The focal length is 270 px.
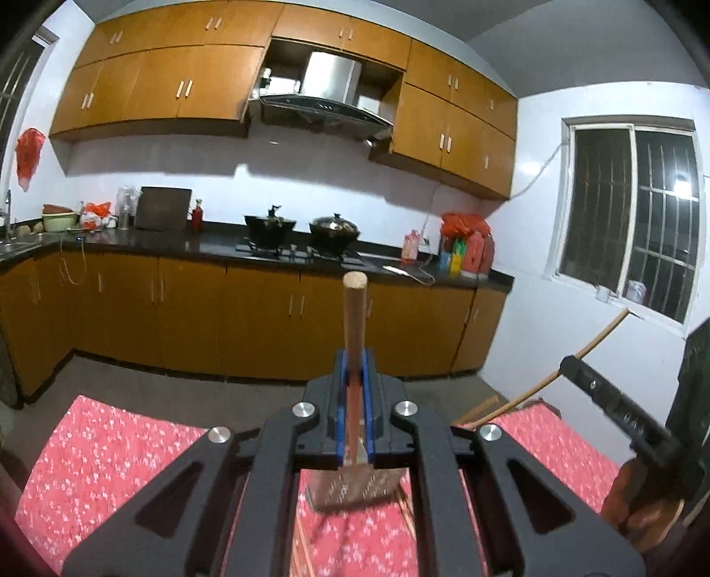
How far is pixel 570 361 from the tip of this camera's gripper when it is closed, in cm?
18.4

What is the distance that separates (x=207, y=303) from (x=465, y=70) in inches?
92.82

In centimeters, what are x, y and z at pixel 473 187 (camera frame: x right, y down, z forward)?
(93.9, -79.7, 189.1)

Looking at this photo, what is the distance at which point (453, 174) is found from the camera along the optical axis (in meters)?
1.691

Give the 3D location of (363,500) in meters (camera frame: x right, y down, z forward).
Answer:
(0.014, 0.311, 0.314)

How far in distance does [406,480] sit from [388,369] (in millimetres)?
1344

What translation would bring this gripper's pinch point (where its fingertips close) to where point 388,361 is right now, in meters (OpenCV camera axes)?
(0.222, 0.418, 1.549)

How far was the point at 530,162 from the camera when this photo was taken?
64.72 inches

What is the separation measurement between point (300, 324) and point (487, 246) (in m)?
1.521

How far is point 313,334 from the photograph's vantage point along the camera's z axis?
57.87 inches

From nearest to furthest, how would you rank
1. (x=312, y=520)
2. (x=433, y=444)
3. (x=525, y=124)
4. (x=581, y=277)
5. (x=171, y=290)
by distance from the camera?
1. (x=433, y=444)
2. (x=312, y=520)
3. (x=171, y=290)
4. (x=581, y=277)
5. (x=525, y=124)

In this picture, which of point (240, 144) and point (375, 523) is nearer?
point (375, 523)

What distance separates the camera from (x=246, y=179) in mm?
1621

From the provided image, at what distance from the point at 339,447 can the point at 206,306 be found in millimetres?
1393

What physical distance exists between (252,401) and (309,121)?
1.677 metres

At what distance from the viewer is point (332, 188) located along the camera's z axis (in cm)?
181.4

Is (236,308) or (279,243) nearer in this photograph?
(236,308)

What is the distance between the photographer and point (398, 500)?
0.334m

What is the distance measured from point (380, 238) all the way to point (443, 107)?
1.097 metres

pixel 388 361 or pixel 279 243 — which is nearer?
pixel 279 243

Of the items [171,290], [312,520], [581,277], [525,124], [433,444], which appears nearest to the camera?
[433,444]

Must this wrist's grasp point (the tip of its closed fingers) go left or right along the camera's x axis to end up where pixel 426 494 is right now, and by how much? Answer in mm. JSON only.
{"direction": "right", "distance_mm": 16}

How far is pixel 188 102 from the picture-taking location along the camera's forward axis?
1.047 m

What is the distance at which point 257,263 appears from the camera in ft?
4.152

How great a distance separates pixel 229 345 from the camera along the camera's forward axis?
1339 millimetres

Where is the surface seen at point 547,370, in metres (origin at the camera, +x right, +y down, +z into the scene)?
(1.314, 0.552, 1.453)

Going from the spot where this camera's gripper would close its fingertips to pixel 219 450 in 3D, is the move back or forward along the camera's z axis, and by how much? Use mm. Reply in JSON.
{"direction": "back", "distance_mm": 75}
